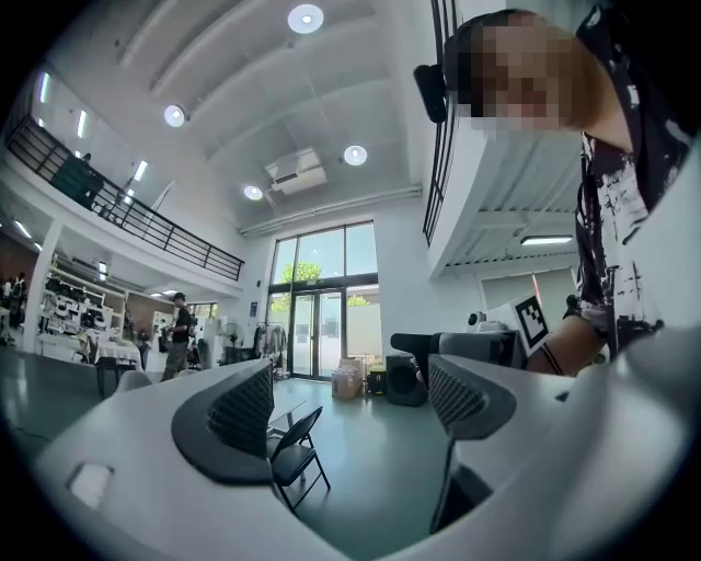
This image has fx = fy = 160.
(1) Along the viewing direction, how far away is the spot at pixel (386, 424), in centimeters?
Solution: 178.5 cm
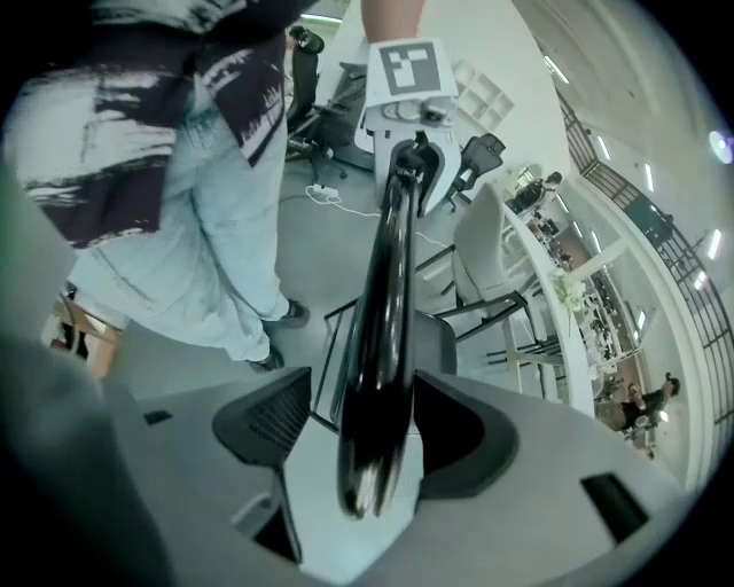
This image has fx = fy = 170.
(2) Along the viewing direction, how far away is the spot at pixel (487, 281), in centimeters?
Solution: 56.7 cm
